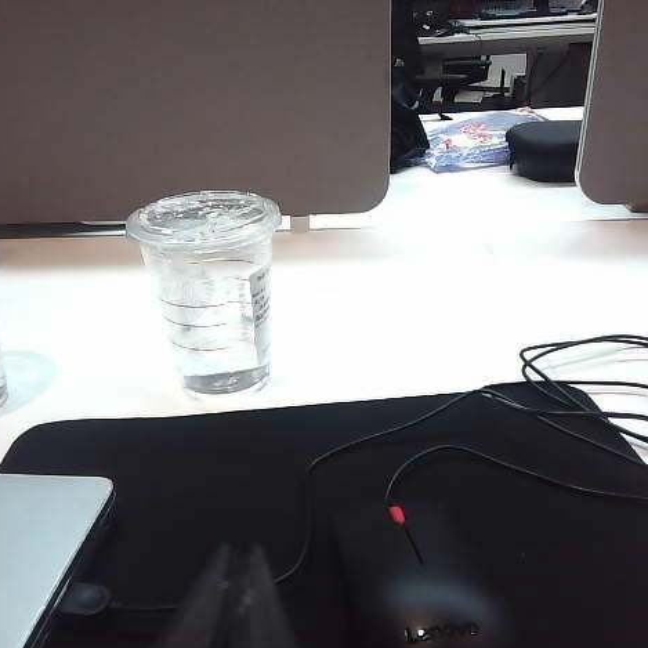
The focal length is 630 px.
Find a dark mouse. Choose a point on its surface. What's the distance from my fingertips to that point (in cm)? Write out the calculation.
Where the fingertips would meet: pixel (243, 574), depth ≈ 9.6 cm
Dark mouse: pixel (422, 601), depth ≈ 24.1 cm
Forward = object depth - fingertip depth = 24.1 - 9.6 = 14.5 cm
Right of the fingertips ≈ 5.5 cm
Down from the fingertips ≈ 6.7 cm
Straight-line distance = sqrt(forward^2 + right^2 + down^2) = sqrt(14.5^2 + 5.5^2 + 6.7^2) = 16.9 cm
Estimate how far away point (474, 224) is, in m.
0.724
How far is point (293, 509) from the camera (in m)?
0.323
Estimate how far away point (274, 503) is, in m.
0.328
